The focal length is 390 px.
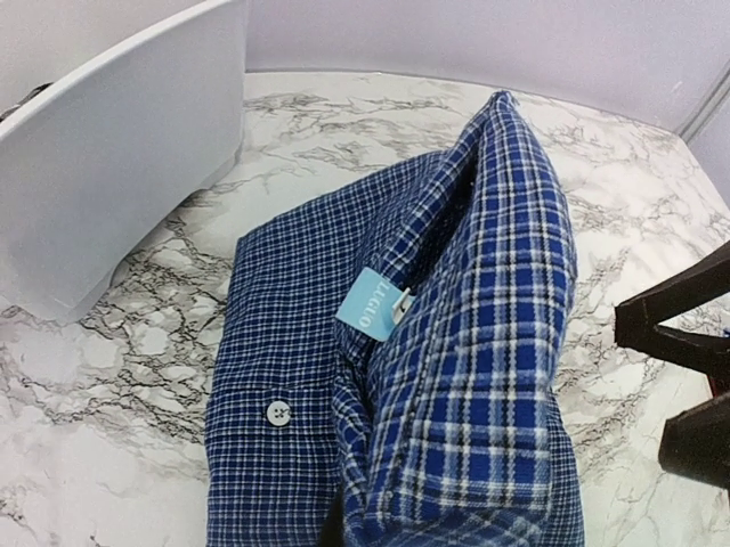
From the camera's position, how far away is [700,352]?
104 mm

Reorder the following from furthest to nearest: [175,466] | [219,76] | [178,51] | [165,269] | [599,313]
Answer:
[599,313]
[165,269]
[219,76]
[175,466]
[178,51]

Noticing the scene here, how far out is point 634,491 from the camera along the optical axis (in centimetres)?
22.5

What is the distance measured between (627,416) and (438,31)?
478 millimetres

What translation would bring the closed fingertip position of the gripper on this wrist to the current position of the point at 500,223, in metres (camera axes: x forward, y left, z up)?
(-0.004, -0.030, 0.067)

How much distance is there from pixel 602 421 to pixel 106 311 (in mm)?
392

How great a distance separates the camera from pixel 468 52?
0.447m

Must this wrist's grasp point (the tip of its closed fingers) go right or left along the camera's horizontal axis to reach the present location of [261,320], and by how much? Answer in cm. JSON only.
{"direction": "left", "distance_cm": 6.6}

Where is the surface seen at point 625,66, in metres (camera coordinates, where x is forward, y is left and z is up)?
(0.457, -0.405, 0.343)

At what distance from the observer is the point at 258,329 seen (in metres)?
0.218

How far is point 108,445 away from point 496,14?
23.47 inches

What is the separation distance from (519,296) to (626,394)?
0.282m

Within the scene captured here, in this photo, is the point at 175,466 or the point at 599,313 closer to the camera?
the point at 175,466

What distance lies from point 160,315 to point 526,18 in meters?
0.538

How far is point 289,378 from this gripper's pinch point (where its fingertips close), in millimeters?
113

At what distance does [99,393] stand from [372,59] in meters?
0.475

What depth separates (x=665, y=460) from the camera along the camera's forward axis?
0.065m

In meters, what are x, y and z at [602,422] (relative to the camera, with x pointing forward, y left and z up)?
(0.253, -0.182, -0.111)

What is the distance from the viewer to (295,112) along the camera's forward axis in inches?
14.80

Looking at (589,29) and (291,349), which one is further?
(589,29)

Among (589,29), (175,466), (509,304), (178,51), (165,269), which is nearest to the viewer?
(509,304)

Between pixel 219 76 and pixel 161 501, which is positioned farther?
pixel 219 76

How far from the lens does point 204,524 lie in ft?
0.610

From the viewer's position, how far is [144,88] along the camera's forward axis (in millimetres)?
167

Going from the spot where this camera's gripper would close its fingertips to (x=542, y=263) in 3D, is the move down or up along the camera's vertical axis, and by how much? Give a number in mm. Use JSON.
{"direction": "up", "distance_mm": 57}

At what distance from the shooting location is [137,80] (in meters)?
0.158

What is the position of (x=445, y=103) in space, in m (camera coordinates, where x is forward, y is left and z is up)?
(0.424, -0.088, 0.214)
